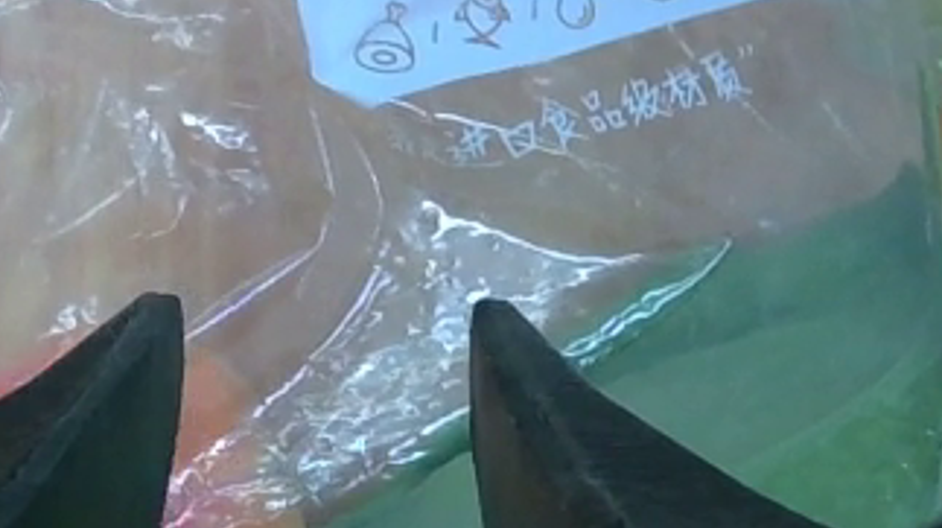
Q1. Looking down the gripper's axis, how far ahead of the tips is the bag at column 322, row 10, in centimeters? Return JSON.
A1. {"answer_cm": 6.1}

